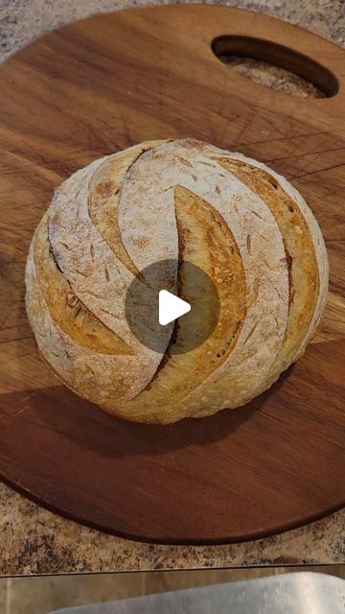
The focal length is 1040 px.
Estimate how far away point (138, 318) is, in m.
0.683
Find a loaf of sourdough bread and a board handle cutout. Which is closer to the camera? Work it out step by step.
Loaf of sourdough bread: at (175, 228), depth ≈ 68.7 cm
Board handle cutout: at (277, 59), depth ≈ 86.4 cm
Compare the depths: 68.7 < 86.4
Closer to the camera: loaf of sourdough bread
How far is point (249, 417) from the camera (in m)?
0.762
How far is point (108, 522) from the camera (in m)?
0.744
